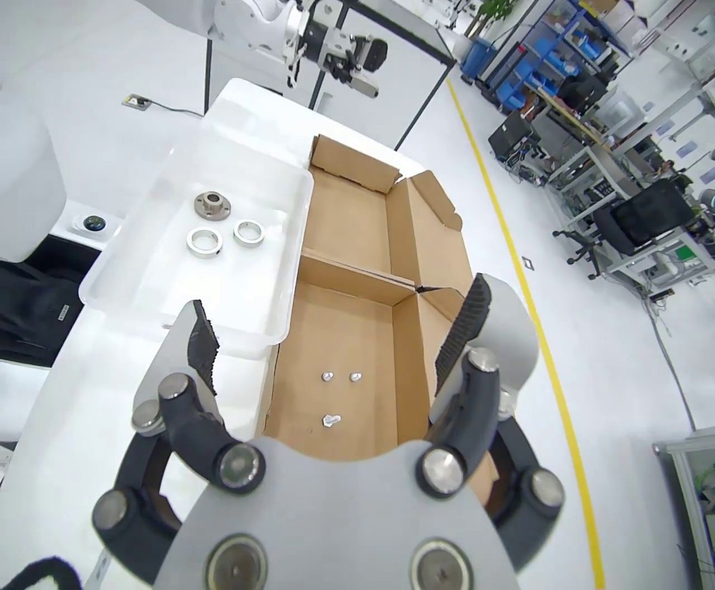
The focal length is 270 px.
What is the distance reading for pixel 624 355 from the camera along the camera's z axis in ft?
7.460

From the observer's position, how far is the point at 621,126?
10.412ft

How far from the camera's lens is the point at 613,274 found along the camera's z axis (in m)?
3.086

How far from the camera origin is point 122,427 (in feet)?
0.899

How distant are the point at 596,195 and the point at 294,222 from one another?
16.493ft

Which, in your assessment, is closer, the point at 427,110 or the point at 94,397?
the point at 94,397

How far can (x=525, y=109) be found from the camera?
4088mm

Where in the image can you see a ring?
[204, 242]

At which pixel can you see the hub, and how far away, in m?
[211,203], 0.421 m

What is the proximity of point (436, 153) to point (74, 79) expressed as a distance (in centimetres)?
280.3

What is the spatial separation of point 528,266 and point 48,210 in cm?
281.8

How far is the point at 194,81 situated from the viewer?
5.310ft

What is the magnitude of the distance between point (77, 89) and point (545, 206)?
4.333 metres

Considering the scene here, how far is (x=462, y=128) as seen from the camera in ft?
11.160

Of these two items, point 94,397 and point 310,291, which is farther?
point 310,291

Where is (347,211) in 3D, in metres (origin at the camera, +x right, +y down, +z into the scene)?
(0.002, -0.159, 0.581)

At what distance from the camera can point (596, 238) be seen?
287.6cm

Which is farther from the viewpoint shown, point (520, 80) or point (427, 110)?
point (520, 80)

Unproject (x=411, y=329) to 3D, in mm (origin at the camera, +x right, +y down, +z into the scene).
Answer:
(108, 73, 441)
